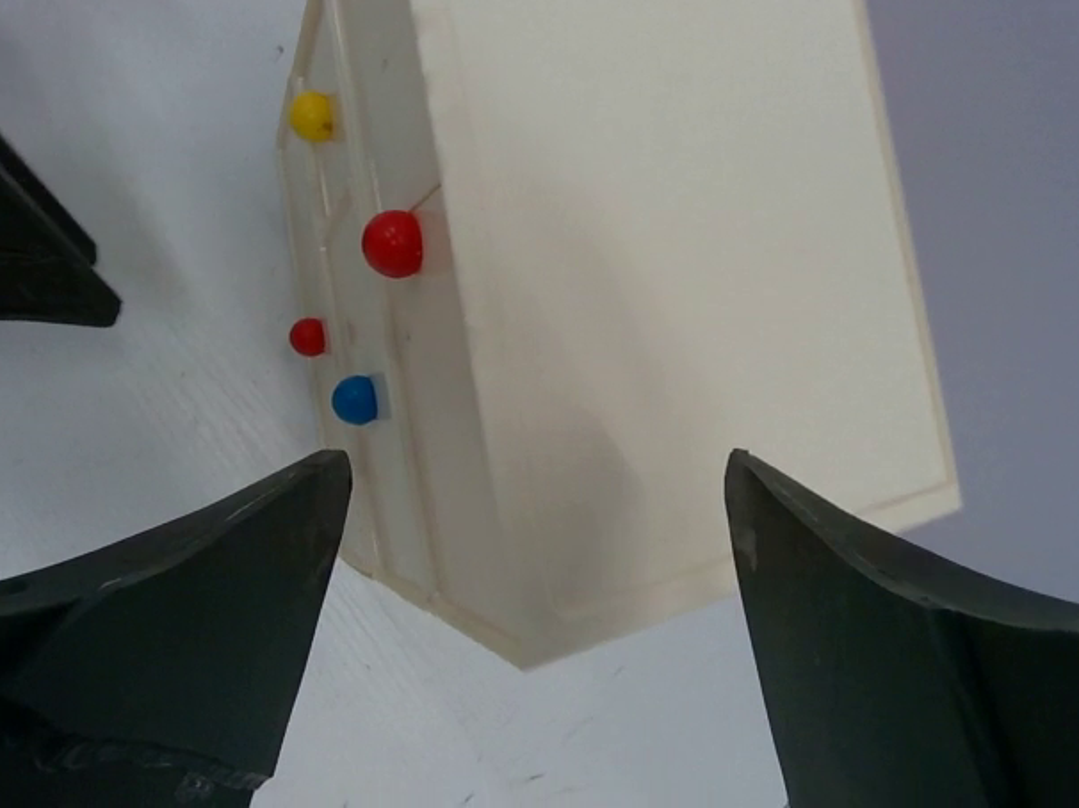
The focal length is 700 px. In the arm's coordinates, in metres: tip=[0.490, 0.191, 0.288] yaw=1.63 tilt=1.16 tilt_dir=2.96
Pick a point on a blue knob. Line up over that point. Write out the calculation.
Blue knob: at (353, 399)
Going straight down, the gripper lands at: (491, 477)
Error right in the image ≈ -0.015 m
Error up in the image ≈ 0.034 m
Image right, in the arm's axes = (cos(yaw), sin(yaw)) = (cos(1.63), sin(1.63)) = (-0.059, 0.998)
Image up, in the arm's axes = (-sin(yaw), cos(yaw)) = (-0.998, -0.059)
Move = error right * image right + error up * image up = -0.015 * (-0.059, 0.998) + 0.034 * (-0.998, -0.059) = (-0.033, -0.017) m
Target = tip + move = (0.490, 0.191) + (-0.033, -0.017) = (0.457, 0.174) m
Distance to move = sqrt((-0.033)^2 + (-0.017)^2) = 0.037 m
Lined up to begin with (within 0.02 m)? 0.037 >= 0.02, so no
